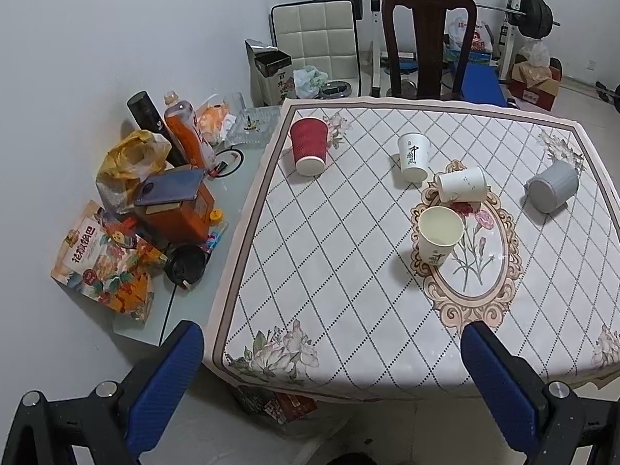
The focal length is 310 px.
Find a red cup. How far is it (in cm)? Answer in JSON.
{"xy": [309, 132], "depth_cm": 64.7}
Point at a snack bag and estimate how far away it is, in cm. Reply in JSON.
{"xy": [102, 261], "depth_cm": 46.4}
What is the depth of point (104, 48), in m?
0.442
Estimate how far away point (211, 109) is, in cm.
76.4
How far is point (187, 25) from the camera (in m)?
0.695
